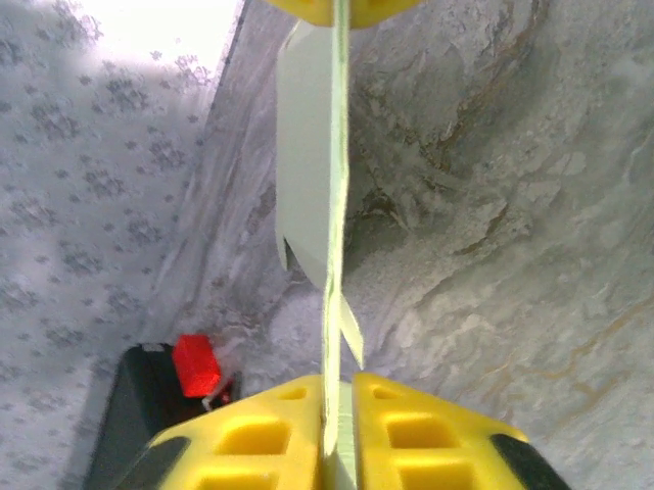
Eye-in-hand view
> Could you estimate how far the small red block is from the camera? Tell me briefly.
The depth is 15.9 inches.
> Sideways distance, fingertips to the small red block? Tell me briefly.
Estimate: 5.5 inches left.
